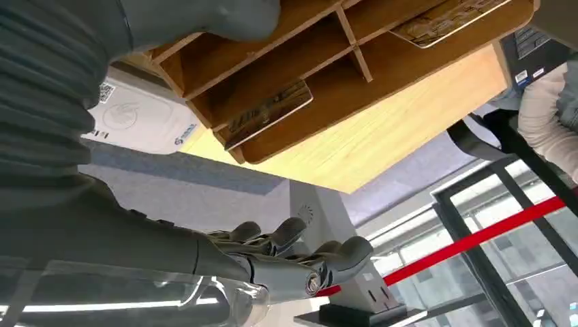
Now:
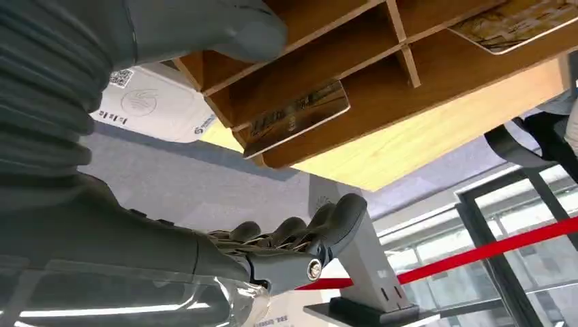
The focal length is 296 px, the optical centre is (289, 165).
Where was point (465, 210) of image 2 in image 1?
[442, 210]
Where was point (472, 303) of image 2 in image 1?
[457, 300]
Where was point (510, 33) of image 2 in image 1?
[433, 31]
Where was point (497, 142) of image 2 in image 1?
[460, 138]
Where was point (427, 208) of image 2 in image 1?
[406, 210]
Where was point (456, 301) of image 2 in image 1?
[443, 300]
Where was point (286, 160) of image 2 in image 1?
[264, 154]
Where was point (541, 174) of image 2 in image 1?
[507, 168]
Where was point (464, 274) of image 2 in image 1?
[448, 274]
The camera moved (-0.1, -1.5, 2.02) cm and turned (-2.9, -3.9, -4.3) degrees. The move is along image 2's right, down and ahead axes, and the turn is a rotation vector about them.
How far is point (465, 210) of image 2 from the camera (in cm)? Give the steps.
Same point in image 1: (442, 210)
Lens distortion: small
With the camera's turn undone = (442, 210) rotated by (2.9, 3.9, 4.3) degrees = (464, 209)
Parallax in x = 464 - 465 = -1 px, too small to triangulate
Depth by eye: about 272.4 cm
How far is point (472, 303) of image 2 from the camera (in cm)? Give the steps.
Same point in image 1: (457, 300)
Lens distortion: small
With the camera's turn undone = (457, 300) rotated by (2.9, 3.9, 4.3) degrees = (470, 300)
Parallax in y = 300 - 303 = -3 px, too small to triangulate
Depth by eye: about 255.6 cm
